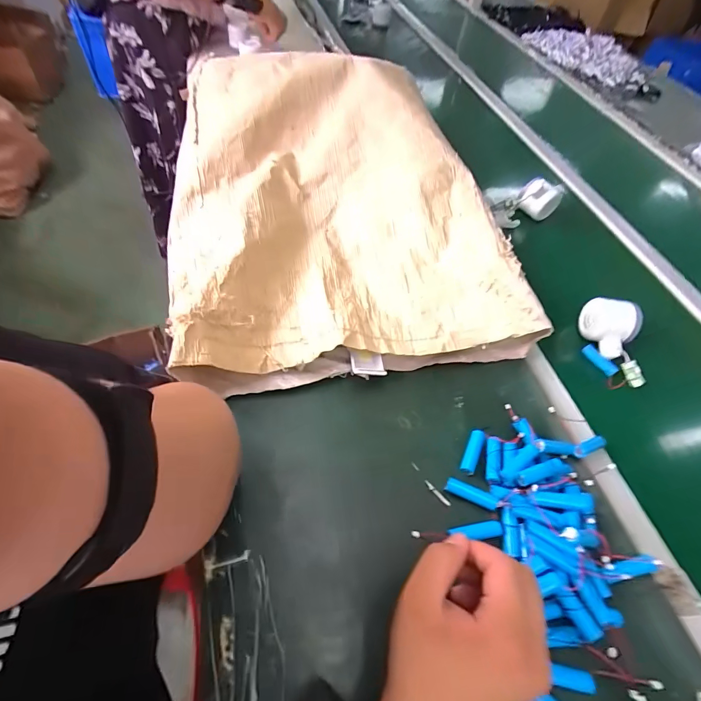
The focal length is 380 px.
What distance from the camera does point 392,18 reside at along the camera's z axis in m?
1.16

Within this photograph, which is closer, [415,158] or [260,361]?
[260,361]

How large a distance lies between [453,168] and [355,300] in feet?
0.92

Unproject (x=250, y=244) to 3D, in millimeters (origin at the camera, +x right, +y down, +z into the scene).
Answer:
(-124, -131, 467)

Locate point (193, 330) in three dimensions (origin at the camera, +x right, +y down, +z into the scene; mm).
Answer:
(-161, -21, 387)

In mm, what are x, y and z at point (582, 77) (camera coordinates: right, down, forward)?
(741, -874, 1210)

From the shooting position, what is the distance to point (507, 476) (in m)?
0.38

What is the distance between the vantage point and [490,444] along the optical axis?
15.99 inches

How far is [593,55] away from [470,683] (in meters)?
1.67

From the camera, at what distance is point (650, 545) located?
378mm

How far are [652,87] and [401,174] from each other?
1.17m

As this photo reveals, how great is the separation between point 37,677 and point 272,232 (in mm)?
496

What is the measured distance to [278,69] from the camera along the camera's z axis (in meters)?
0.64

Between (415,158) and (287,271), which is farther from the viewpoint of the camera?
(415,158)

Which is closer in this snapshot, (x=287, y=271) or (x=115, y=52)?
(x=287, y=271)

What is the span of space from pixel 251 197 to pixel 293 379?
257 millimetres

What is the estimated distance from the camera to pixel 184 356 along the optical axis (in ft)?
1.22

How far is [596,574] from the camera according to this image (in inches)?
13.28

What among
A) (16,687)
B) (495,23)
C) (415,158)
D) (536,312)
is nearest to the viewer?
(16,687)

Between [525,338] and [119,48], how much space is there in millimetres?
1109

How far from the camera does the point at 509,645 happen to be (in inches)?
8.76

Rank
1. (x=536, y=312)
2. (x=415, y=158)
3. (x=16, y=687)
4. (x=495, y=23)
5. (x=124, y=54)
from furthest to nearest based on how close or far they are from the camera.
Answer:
(x=495, y=23) > (x=124, y=54) > (x=415, y=158) > (x=536, y=312) > (x=16, y=687)

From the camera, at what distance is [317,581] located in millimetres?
337
